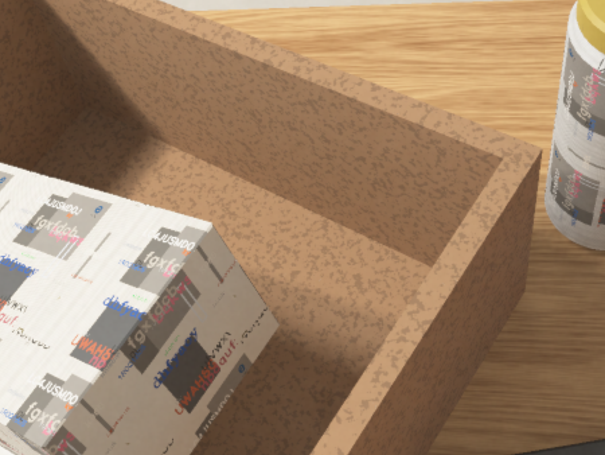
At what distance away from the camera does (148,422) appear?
13.88 inches

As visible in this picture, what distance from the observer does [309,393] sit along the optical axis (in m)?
0.48

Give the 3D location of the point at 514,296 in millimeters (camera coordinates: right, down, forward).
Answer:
(102, 34, 476)

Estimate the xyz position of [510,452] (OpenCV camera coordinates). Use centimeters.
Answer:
(9.6, 10.4, 45.2)

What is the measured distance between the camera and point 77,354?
1.112ft

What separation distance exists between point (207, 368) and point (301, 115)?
0.467 ft

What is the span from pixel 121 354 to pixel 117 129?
10.87 inches

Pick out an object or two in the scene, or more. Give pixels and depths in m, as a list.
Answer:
- box (69, 330): 0.349 m

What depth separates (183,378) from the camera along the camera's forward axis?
0.36 meters

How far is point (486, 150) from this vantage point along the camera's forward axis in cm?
39.8

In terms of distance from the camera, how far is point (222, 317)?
0.37 meters

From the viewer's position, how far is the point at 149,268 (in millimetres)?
355

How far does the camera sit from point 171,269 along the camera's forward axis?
1.147ft
